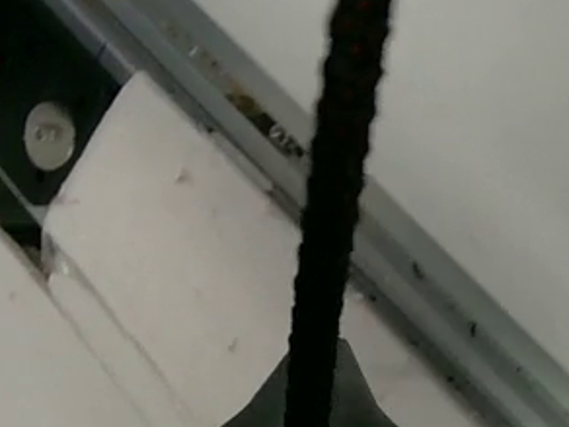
### What is the depth value of the spot at pixel <275, 2>?
A. 0.289 m B. 0.137 m
A

### Estimate depth: the spot at pixel <375, 328>.
A. 0.127 m B. 0.269 m
B

### I need the actual distance from the spot at pixel <388, 279> to the spot at pixel <375, 328>, not the on-screen one.
A. 0.018 m B. 0.032 m
A

